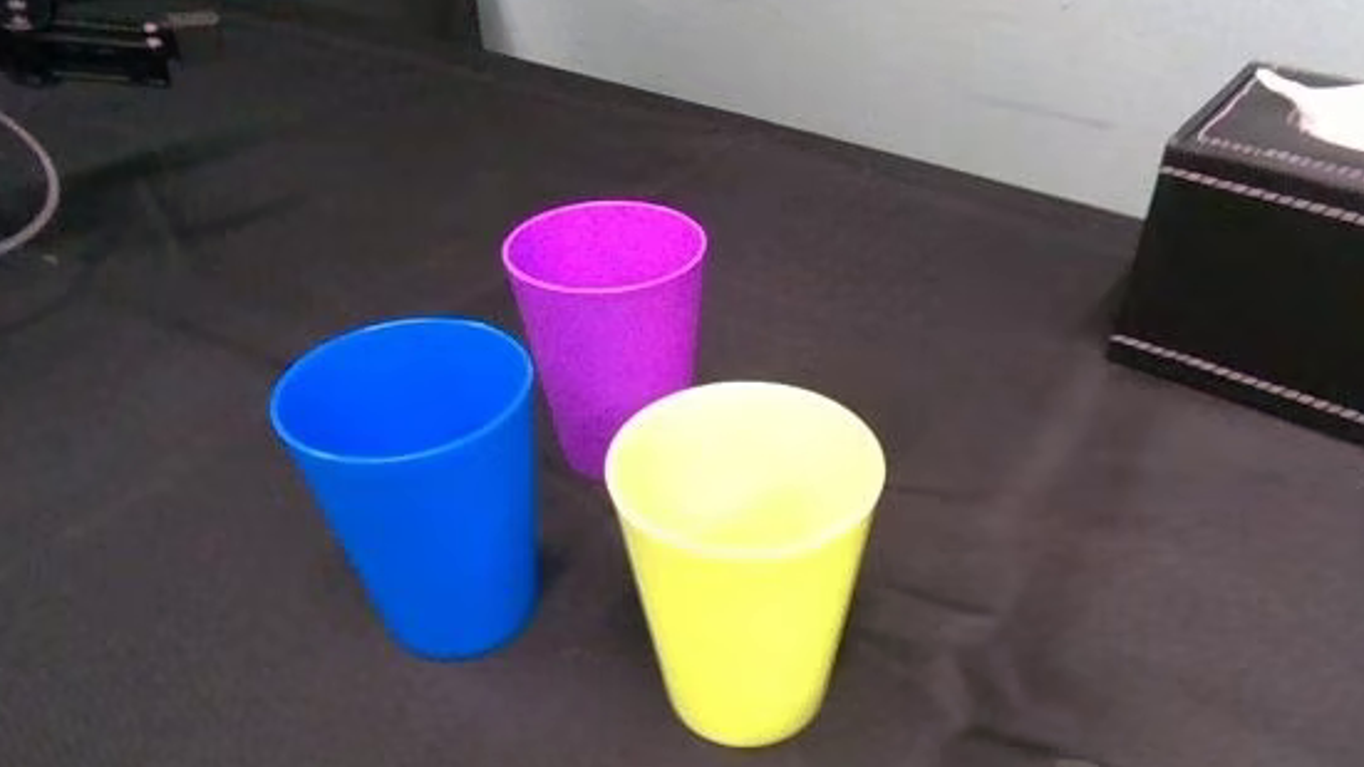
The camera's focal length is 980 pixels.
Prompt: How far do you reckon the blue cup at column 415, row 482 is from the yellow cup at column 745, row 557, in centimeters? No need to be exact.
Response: Around 8 centimeters

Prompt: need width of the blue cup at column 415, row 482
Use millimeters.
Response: Around 55 millimeters

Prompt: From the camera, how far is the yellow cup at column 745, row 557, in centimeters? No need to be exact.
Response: Around 20 centimeters

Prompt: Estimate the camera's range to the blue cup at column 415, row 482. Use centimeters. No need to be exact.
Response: Around 23 centimeters

